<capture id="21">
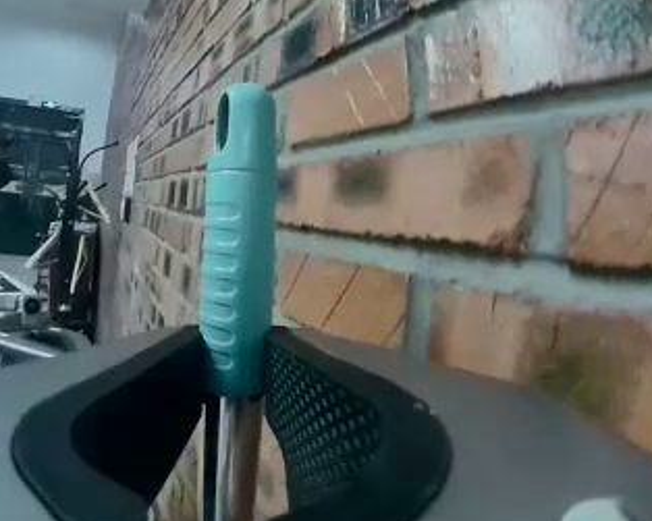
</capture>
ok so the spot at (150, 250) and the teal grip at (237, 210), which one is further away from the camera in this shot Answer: Probably the spot at (150, 250).
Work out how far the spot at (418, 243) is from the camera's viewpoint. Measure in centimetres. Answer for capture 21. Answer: It's roughly 15.8 centimeters from the lens.
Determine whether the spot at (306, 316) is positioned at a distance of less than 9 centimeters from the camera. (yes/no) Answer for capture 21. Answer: No.
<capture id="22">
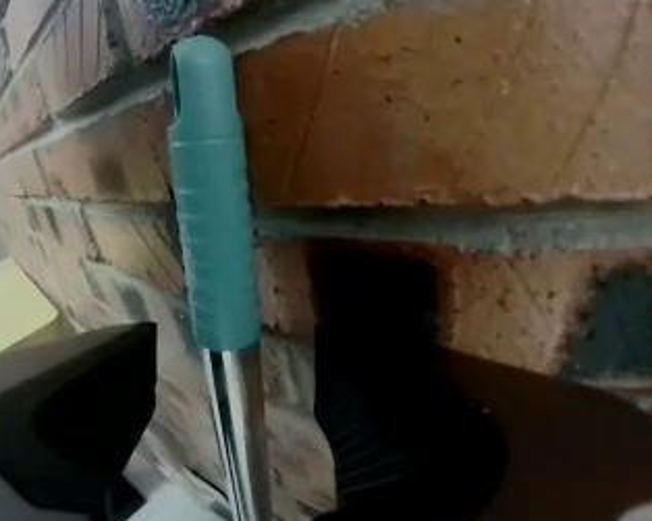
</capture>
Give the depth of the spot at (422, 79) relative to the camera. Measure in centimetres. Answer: 6.3 centimeters from the camera.
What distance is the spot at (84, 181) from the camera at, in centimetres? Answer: It's about 16.3 centimeters away.
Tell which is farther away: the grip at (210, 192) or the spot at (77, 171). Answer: The spot at (77, 171) is further away.
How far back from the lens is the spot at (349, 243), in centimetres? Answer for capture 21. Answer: The depth is 19.2 centimeters.
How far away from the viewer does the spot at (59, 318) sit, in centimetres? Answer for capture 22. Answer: Around 44.1 centimeters.
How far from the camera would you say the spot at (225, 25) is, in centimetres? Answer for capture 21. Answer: The camera is 31.9 centimeters from the spot at (225, 25).
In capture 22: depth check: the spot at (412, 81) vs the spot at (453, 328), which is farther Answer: I'd go with the spot at (453, 328).
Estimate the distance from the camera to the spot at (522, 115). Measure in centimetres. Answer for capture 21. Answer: That's 11.4 centimeters.
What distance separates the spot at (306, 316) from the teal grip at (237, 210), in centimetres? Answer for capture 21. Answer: Just about 13.6 centimeters.
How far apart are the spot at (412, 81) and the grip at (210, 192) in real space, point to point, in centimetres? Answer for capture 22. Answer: Roughly 6.2 centimeters.
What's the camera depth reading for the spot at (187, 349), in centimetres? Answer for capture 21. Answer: About 9.6 centimeters.
